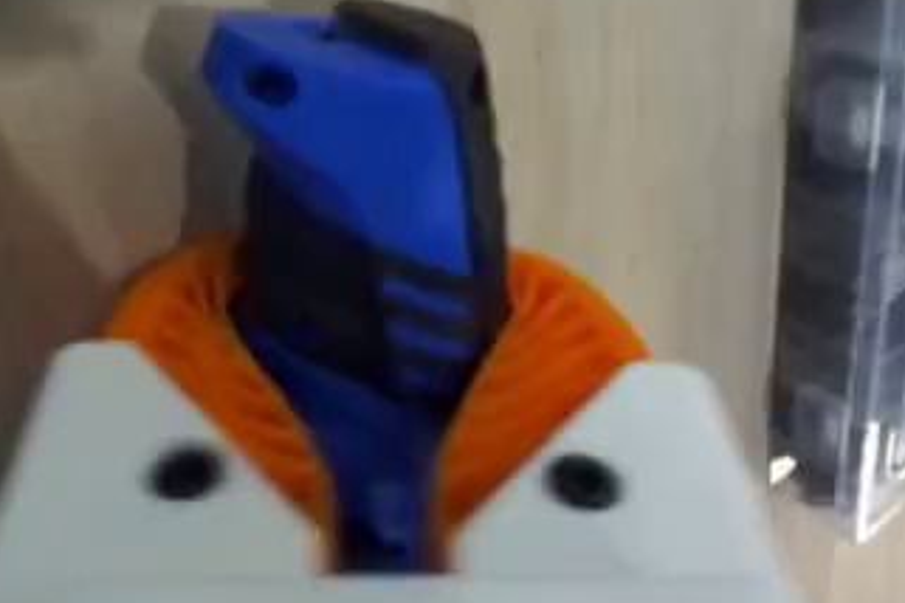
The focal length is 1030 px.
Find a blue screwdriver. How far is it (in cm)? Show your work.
Position in the image: (351, 240)
Edge pixels: (231, 304), (505, 268)
Size in the image = sqrt((505 - 231)^2 + (304 - 268)^2) = 276 px
True size: about 4.7 cm
Distance = focal length * true size / size in the image = 1030 * 4.7 / 276 = 17.5 cm
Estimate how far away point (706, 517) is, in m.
0.124
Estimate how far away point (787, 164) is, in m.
0.303
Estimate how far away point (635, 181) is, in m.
0.261
